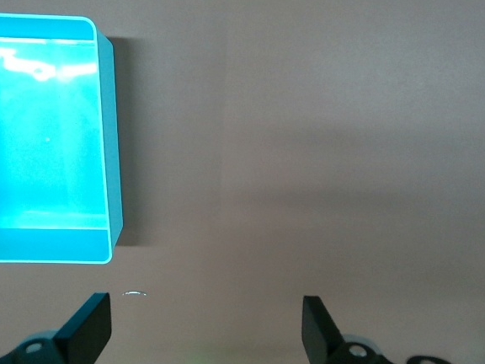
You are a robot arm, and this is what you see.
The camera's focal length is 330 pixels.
> How far should the end effector advance along its axis to be level with the turquoise bin located at (107, 146)? (Unit: cm) Roughly is fine.
~31 cm
> How much higher or lower than the tool line is the turquoise bin located at (107, 146), as seen by the wrist camera? (Unit: cm) Roughly is fine.
up 10 cm
> Gripper needs to go left or right to reach the turquoise bin located at (107, 146)?
left
